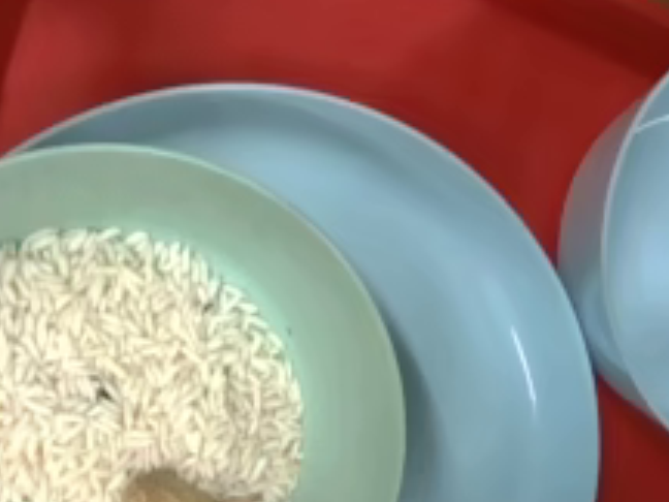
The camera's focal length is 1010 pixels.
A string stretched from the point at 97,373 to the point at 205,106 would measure 3 inches.
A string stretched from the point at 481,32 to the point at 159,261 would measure 4 inches.
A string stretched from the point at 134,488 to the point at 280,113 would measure 4 inches.
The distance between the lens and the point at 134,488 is 9 inches.
